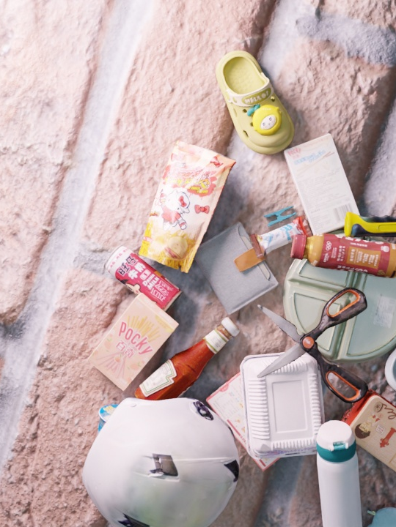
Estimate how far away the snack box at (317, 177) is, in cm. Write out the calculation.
Edge pixels: (306, 141), (338, 229)
Physical span ≈ 15.9 cm
Span in the image = √((338 - 306)² + (229 - 141)²) = 94 px
Focal length ≈ 670 px
Distance = focal length × physical span / span in the image = 670 × 15.9 / 94 = 113.3 cm
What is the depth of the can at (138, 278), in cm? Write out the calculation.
Edge pixels: (111, 255), (172, 303)
Physical span ≈ 13.3 cm
Span in the image = √((172 - 111)² + (303 - 255)²) = 78 px
Distance = focal length × physical span / span in the image = 670 × 13.3 / 78 = 114.2 cm
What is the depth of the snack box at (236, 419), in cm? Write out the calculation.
Edge pixels: (220, 385), (279, 458)
Physical span ≈ 15.9 cm
Span in the image = √((279 - 220)² + (458 - 385)²) = 94 px
Distance = focal length × physical span / span in the image = 670 × 15.9 / 94 = 113.3 cm
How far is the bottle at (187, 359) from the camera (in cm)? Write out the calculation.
Edge pixels: (146, 399), (233, 322)
Physical span ≈ 19.8 cm
Span in the image = √((233 - 146)² + (399 - 322)²) = 116 px
Distance = focal length × physical span / span in the image = 670 × 19.8 / 116 = 114.4 cm
